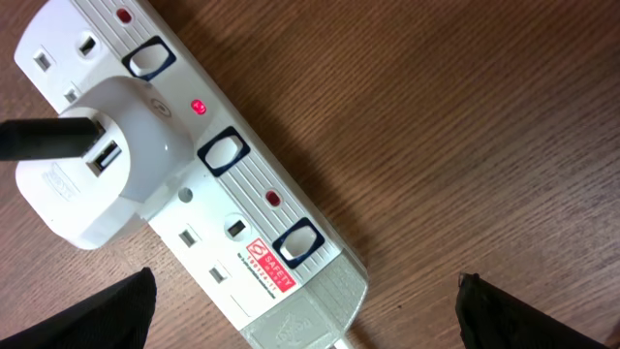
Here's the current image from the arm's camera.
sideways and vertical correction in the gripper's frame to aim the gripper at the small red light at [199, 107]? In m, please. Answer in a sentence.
The in-plane displacement from the gripper axis to the small red light at [199, 107] amounts to 0.050 m to the left and 0.039 m up.
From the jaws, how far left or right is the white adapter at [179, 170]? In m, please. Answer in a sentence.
Measured sideways from the fingers, the position of the white adapter at [179, 170] is 0.053 m to the left.
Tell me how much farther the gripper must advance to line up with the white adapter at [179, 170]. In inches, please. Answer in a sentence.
The remaining forward travel before the fingers are even with the white adapter at [179, 170] is 1.8 in.
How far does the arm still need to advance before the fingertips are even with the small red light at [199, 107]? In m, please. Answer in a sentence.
The approach depth from the fingertips to the small red light at [199, 107] is about 0.071 m.
